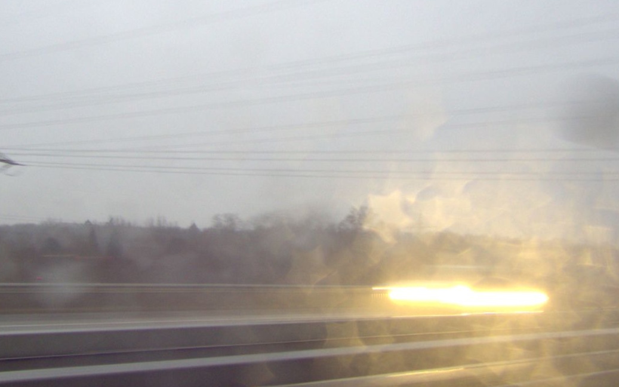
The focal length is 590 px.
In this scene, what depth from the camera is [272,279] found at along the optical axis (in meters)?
21.1

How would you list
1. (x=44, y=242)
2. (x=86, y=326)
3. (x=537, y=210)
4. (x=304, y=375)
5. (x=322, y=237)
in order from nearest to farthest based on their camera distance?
1. (x=304, y=375)
2. (x=86, y=326)
3. (x=537, y=210)
4. (x=44, y=242)
5. (x=322, y=237)

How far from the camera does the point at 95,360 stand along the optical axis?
12.9 ft

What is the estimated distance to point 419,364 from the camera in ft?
13.4

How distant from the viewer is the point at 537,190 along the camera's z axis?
641 centimetres

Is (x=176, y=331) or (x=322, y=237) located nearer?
(x=176, y=331)

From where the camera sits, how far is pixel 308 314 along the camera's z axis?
5.11 meters

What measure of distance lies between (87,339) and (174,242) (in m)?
24.9

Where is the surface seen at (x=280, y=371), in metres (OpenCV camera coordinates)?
(-0.16, 0.98, 3.33)

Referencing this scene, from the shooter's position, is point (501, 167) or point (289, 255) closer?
point (501, 167)

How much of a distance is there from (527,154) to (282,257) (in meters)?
19.8

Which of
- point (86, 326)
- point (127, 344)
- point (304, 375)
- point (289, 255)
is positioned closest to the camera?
point (304, 375)

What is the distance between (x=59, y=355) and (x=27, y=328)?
43 cm

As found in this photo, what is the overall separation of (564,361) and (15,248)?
17190mm

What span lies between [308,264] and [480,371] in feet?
65.1

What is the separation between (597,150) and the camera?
6251 millimetres

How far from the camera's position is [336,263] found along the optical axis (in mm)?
27126

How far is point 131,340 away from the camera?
4039 millimetres

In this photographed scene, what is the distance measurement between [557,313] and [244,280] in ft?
45.7

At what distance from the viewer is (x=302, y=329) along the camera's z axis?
16.6 feet

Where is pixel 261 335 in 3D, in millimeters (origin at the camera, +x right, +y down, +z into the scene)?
(-398, 1122, 4779)

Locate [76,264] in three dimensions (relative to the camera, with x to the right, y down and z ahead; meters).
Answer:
(-8.13, 2.35, 19.51)
